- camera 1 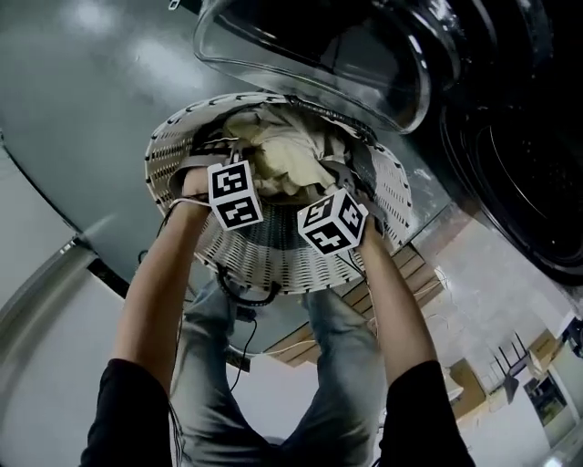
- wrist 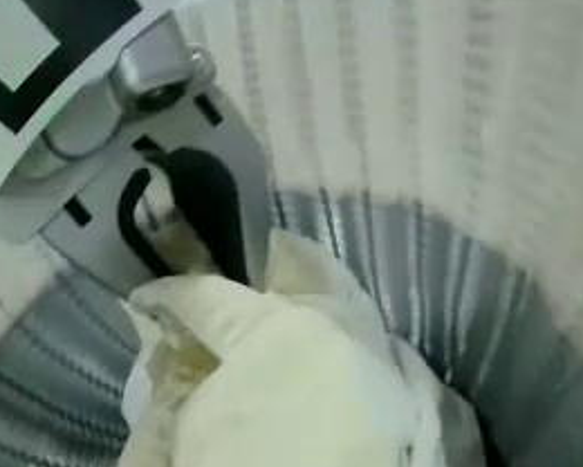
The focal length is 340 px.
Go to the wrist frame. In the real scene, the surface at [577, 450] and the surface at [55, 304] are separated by 33.5 centimetres, point to point.
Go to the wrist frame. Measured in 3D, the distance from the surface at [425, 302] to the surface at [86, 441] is 28.2 centimetres.
